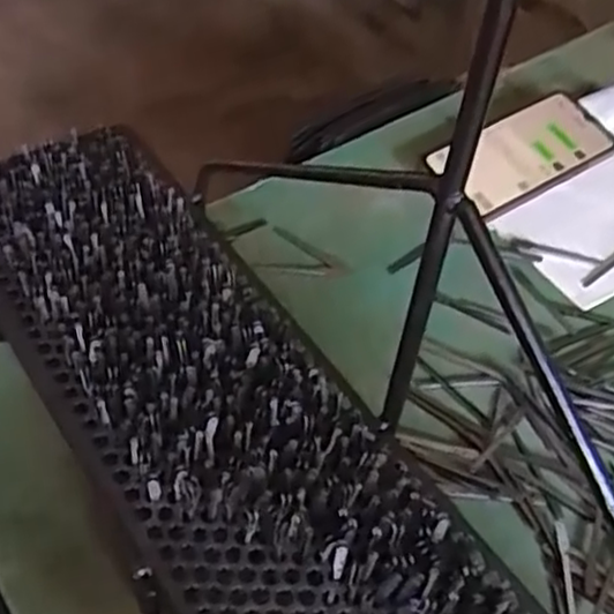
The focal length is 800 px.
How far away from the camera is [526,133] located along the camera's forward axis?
2.200 ft

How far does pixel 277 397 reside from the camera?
411 mm

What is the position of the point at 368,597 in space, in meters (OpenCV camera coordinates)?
(0.028, 0.133, 0.364)

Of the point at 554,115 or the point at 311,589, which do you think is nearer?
the point at 311,589

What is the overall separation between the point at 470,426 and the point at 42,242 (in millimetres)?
289

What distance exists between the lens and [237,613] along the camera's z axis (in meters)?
0.35

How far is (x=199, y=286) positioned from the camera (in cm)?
45.4

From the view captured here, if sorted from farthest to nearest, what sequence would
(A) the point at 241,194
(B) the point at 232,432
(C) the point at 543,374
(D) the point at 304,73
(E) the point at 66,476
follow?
(D) the point at 304,73
(A) the point at 241,194
(E) the point at 66,476
(B) the point at 232,432
(C) the point at 543,374

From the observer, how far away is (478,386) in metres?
0.53

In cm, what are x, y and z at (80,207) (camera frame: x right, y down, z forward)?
(-14.1, -6.2, 49.1)

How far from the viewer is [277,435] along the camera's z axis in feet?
1.30

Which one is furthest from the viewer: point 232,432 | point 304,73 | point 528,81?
point 304,73

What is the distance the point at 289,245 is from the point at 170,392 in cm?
21.6

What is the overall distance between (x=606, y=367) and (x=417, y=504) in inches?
9.01

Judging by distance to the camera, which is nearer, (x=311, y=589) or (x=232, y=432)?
(x=311, y=589)

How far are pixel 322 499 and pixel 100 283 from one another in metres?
0.18

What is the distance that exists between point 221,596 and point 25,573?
131mm

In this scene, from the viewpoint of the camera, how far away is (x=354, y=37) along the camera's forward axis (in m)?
1.67

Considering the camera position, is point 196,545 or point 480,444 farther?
point 480,444

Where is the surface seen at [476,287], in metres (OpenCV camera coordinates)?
(0.120, -0.013, 0.576)

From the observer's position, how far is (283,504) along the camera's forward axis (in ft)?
1.22

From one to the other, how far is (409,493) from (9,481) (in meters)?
0.23

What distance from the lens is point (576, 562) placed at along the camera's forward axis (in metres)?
0.45
